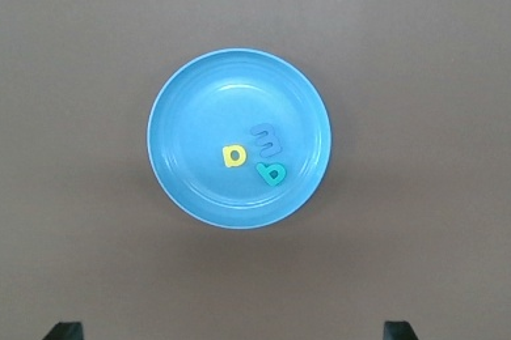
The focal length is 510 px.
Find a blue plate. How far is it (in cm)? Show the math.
Location: (239, 128)
Endpoints: (147, 138), (330, 138)
Span in the image = 330 - 147 = 183 px
Real span ≈ 19.7 cm
Distance from the camera = focal length · real span / span in the image = 510 · 19.7 / 183 = 54.9 cm
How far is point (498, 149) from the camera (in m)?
0.572
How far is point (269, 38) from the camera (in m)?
0.555
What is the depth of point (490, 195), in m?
0.580
